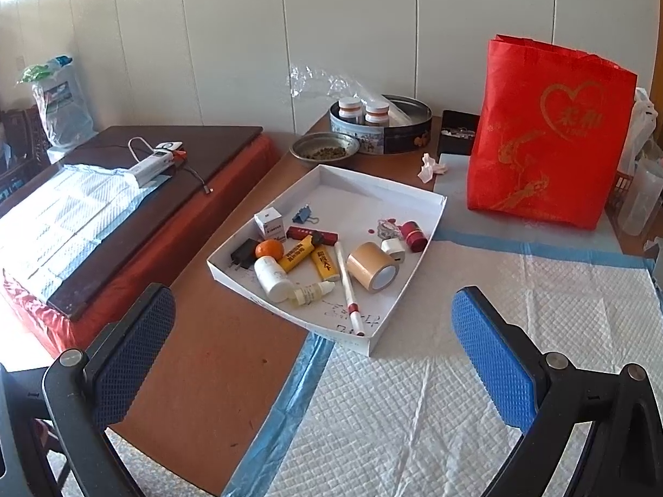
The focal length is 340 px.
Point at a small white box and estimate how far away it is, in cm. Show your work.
Position in the image: (270, 223)
Endpoints: (263, 209), (279, 241)
Size in pixels = sqrt((279 - 263)**2 + (241 - 209)**2) = 36 px
Actual size ~ 5.3 cm
Depth = focal length * actual size / size in pixels = 340 * 5.3 / 36 = 50.1 cm
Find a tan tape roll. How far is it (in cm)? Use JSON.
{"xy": [372, 266], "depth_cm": 40.1}
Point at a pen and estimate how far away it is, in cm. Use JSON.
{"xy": [348, 283], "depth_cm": 42.4}
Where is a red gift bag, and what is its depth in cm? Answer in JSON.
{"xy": [547, 137], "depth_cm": 41.1}
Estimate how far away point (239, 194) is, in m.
0.935
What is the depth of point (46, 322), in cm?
47.4
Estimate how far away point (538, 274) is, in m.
0.408
